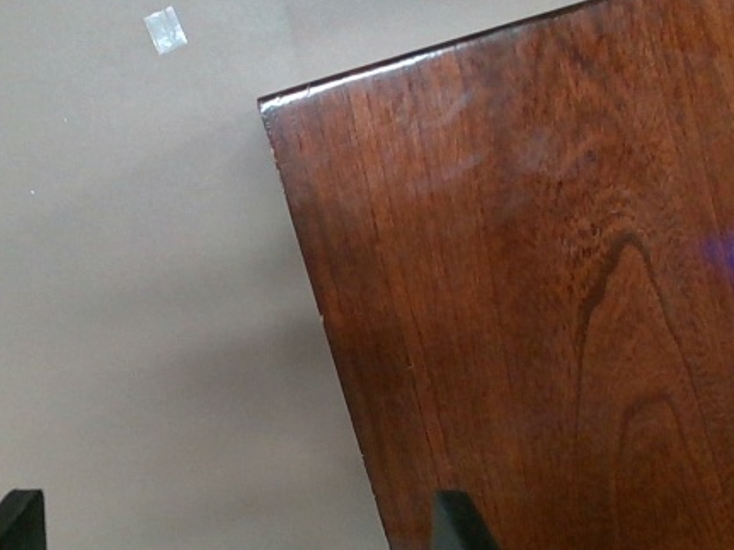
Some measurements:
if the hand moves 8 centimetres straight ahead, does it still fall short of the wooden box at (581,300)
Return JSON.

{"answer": true}

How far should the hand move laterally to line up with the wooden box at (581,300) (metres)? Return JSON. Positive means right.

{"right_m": 0.161}

